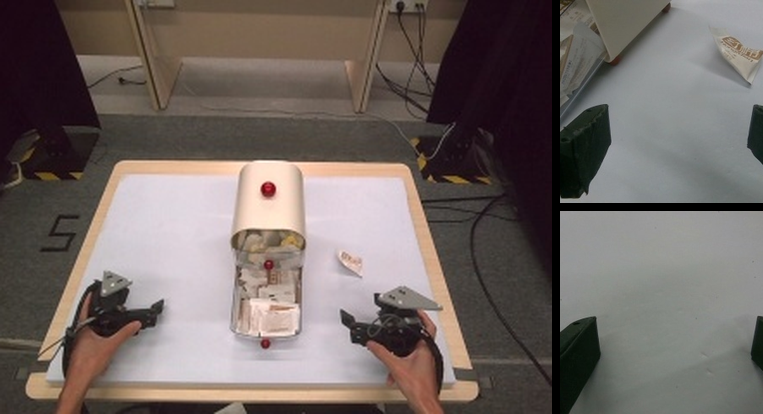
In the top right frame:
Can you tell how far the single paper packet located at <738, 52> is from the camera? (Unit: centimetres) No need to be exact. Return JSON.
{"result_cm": 18}
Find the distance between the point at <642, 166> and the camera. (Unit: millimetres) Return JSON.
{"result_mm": 138}
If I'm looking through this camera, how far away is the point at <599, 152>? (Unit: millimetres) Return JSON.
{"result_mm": 81}
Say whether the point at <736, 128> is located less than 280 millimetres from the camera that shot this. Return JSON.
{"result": true}
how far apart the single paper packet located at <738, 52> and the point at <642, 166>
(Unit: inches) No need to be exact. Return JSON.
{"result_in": 5}
